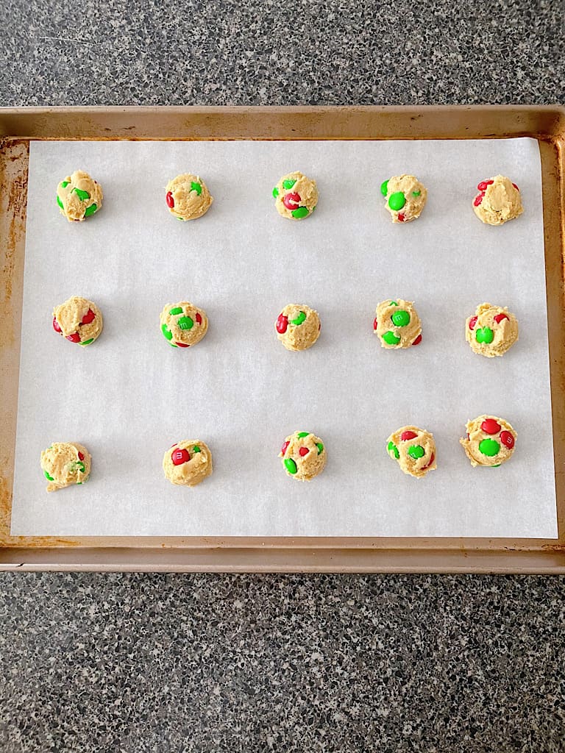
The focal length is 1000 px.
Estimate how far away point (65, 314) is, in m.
0.77
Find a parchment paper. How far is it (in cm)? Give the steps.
Position in the image: (253, 361)
Endpoints: (23, 342), (546, 345)
Size in pixels = sqrt((546 - 23)**2 + (345 - 342)**2) = 523 px
Real size ~ 40.9 cm
Distance = focal length * real size / size in pixels = 1000 * 40.9 / 523 = 78.2 cm
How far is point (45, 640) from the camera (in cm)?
77.8
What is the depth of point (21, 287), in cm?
78.9
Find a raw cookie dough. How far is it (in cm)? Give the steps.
Position in the image: (489, 441)
Endpoints: (462, 444), (516, 435)
Size in pixels = sqrt((516 - 462)**2 + (444 - 435)**2) = 55 px
Real size ~ 4.2 cm
Distance = focal length * real size / size in pixels = 1000 * 4.2 / 55 = 76.4 cm
